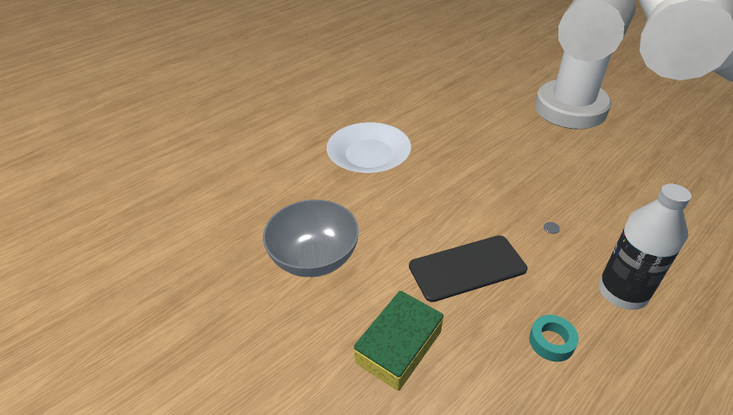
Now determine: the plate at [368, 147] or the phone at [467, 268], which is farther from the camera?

plate

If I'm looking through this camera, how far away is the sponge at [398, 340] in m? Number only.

0.584

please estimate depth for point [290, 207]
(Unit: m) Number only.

0.734

